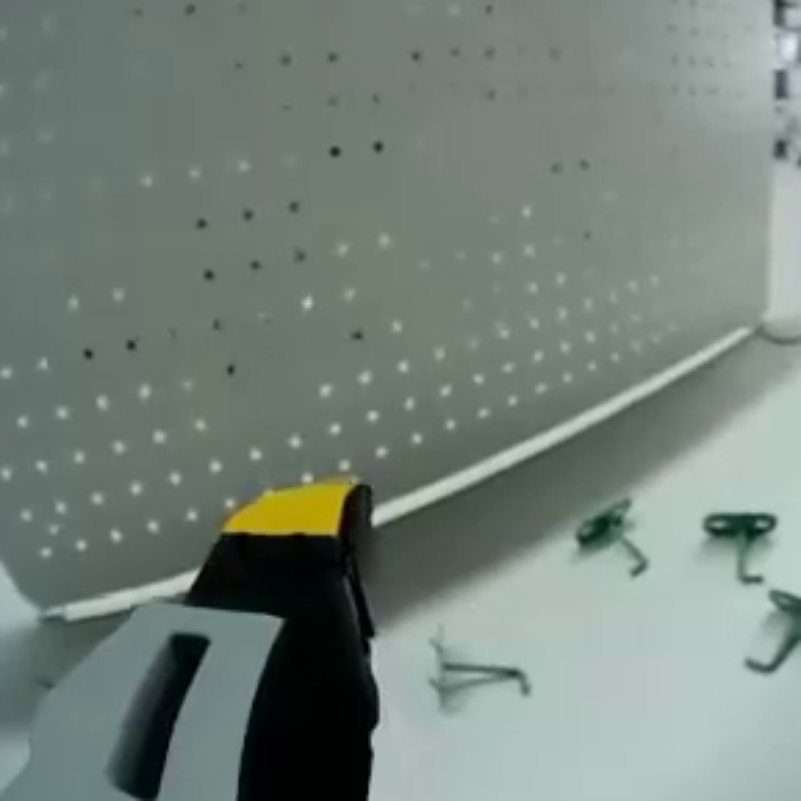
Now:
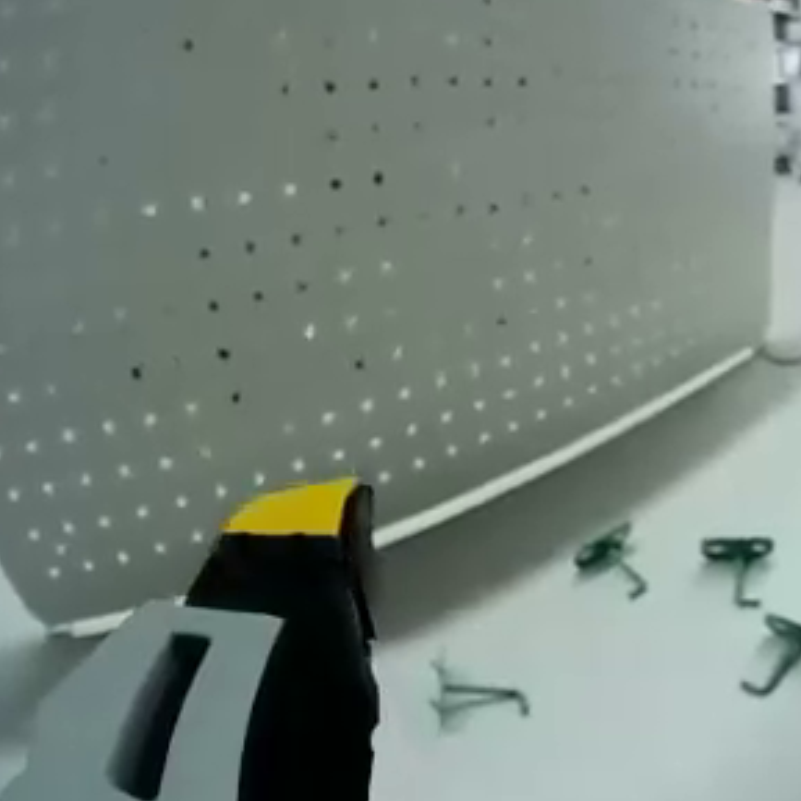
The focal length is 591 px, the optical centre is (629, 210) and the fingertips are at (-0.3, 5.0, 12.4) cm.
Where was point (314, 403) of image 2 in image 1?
[311, 376]
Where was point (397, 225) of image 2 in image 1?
[396, 196]
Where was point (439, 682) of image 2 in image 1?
[438, 660]
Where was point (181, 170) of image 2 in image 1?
[177, 141]
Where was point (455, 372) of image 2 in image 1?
[454, 346]
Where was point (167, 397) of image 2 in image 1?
[162, 371]
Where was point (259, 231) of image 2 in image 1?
[257, 199]
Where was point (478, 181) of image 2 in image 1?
[477, 153]
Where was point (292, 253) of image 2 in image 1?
[290, 220]
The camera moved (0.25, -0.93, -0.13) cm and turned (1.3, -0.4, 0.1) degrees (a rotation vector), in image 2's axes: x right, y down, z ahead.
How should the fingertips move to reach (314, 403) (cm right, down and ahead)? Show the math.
Same point in image 1: (311, 376)
Lens distortion: too large to triangulate
Estimated depth ≈ 28.4 cm
Right of the camera ≈ -17.6 cm
Down from the camera ≈ 10.8 cm
From the fingertips = (right, down, depth) - fingertips = (-17.6, 10.8, 28.4) - (-0.3, 5.0, 12.4) = (-17.3, 5.8, 16.0) cm
Between the fingers? no
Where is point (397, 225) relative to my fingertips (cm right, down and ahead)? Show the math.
Same point in image 1: (396, 196)
Lens distortion: too large to triangulate
Estimated depth ≈ 31.7 cm
Right of the camera ≈ -13.2 cm
Down from the camera ≈ 0.9 cm
From the fingertips = (right, down, depth) - fingertips = (-13.2, 0.9, 31.7) - (-0.3, 5.0, 12.4) = (-12.9, -4.1, 19.3) cm
Between the fingers? no
